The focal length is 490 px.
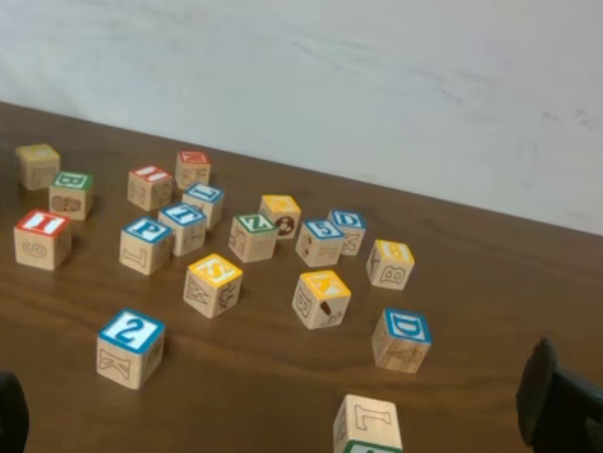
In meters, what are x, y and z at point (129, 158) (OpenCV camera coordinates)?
(-0.191, -0.075, 0.537)

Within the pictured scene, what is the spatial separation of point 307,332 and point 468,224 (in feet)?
1.030

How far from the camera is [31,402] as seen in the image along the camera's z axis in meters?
0.259

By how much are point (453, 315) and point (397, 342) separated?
11.2cm

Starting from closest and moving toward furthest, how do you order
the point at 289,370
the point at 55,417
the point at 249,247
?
the point at 55,417 → the point at 289,370 → the point at 249,247

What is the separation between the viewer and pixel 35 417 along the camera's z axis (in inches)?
9.93

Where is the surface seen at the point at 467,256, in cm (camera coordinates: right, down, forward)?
(17.1, 3.1, 52.6)

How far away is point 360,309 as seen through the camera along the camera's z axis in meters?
0.404

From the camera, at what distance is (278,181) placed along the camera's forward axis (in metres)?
0.576

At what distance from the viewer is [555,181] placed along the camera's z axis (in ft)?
2.057

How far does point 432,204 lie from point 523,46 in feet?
0.651

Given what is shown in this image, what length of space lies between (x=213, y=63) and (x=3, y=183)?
0.261 metres

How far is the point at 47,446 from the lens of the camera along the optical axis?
0.791 feet

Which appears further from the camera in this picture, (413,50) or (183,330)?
(413,50)

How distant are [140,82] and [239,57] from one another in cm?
12.2

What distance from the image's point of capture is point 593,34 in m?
0.548

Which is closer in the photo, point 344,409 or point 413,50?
point 344,409

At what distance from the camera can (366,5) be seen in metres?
0.535

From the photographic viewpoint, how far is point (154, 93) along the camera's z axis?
580 mm

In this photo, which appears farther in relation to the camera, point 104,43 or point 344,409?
point 104,43

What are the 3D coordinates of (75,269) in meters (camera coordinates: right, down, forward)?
(-0.171, 0.033, 0.360)

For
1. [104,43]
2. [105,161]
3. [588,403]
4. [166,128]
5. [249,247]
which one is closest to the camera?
[588,403]

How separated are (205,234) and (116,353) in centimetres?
18.3
